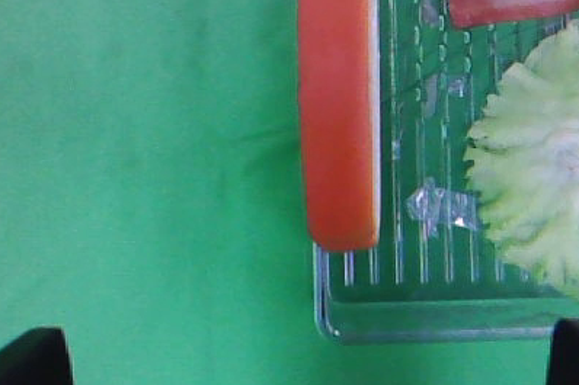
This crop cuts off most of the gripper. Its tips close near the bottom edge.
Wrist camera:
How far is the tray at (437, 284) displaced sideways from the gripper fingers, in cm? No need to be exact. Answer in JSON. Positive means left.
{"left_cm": -6}
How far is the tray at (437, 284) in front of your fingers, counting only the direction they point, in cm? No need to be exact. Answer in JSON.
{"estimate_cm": 17}
